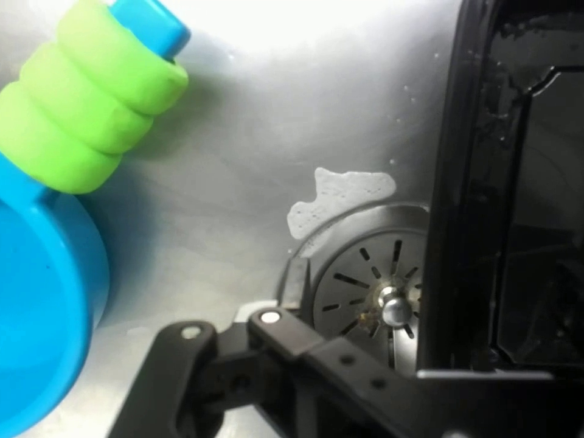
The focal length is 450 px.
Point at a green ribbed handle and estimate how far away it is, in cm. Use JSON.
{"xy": [84, 100], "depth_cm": 12.2}
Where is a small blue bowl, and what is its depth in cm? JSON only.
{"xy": [17, 274], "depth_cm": 18.9}
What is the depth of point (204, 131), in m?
0.177
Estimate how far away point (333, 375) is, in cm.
8.7
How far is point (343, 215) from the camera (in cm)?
19.0
